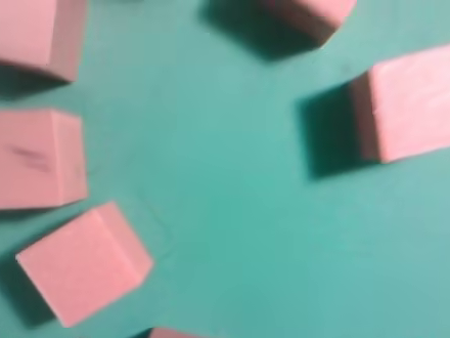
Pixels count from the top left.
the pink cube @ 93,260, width 3.8 cm
